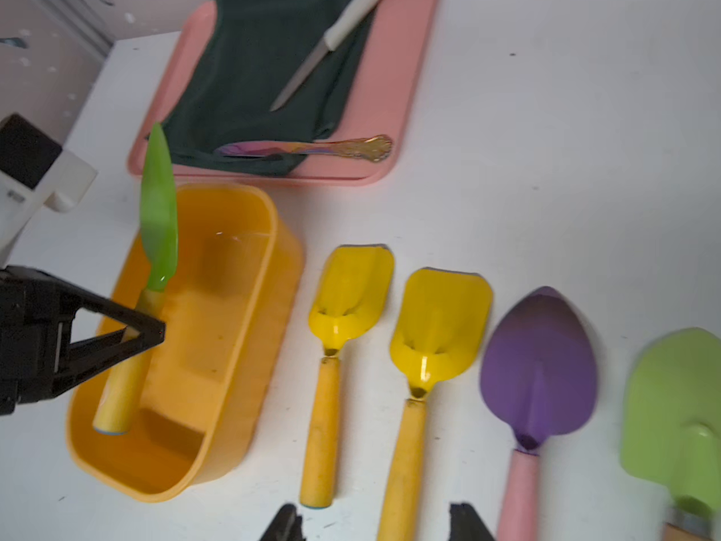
**In a selfie-style mirrored version of this photo, is the green-bladed shovel on the left side?**
No

**Are both of these false from the camera's view: 'the green-bladed shovel is left of the gripper' and 'the gripper is right of the green-bladed shovel'?**
No

**Suppose the image is cut in two down the middle and only the left piece is saved. Is the part of the storage box at (237, 404) in the saved piece?**
Yes

**Suppose the image is cut in two down the middle and only the left piece is saved. Is the part of the storage box at (237, 404) in the saved piece?**
Yes

